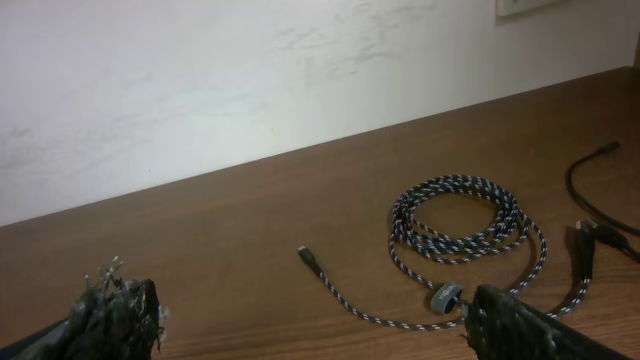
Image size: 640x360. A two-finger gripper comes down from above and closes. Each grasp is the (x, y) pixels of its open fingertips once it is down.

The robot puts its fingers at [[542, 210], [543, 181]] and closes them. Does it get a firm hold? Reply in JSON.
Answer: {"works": false, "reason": "misses"}

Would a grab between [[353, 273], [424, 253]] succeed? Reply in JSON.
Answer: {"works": false, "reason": "slips"}

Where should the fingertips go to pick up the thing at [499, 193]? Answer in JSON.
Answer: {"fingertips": [[386, 216], [425, 215]]}

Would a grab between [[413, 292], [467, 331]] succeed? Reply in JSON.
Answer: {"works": true}

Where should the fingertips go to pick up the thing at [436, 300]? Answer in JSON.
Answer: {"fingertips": [[429, 289], [477, 316]]}

